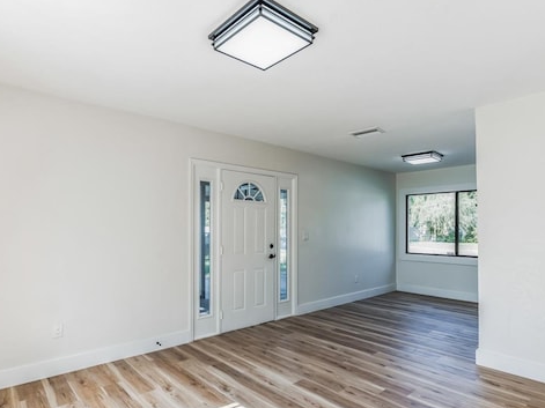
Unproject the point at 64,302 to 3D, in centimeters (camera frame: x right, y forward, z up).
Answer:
(-194, 296, -92)

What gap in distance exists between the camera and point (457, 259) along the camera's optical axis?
661 cm

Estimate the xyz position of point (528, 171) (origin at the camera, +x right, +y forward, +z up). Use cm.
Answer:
(231, 329, 29)

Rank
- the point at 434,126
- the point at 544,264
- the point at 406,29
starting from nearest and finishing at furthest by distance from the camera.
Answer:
the point at 406,29 < the point at 544,264 < the point at 434,126

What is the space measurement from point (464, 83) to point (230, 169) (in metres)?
2.61

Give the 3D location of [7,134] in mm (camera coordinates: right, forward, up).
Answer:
(-2271, 2720, 593)

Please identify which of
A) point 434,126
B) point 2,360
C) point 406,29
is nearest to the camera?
point 406,29

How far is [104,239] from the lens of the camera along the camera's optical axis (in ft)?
10.6

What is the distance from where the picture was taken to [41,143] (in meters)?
2.90

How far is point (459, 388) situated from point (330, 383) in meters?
1.06

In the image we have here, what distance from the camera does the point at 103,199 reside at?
325cm

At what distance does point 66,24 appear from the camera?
194cm

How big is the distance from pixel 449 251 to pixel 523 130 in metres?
3.97

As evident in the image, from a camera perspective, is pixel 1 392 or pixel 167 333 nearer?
pixel 1 392

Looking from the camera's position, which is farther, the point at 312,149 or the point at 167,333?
the point at 312,149

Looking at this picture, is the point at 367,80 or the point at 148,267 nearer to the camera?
the point at 367,80

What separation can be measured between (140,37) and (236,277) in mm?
3084

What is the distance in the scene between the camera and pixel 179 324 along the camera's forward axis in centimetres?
379

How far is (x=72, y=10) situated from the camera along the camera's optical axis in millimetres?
1818

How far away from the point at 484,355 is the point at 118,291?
144 inches

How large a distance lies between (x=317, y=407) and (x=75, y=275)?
2419 mm

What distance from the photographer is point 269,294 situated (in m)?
4.83

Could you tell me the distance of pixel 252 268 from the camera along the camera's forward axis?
461 cm
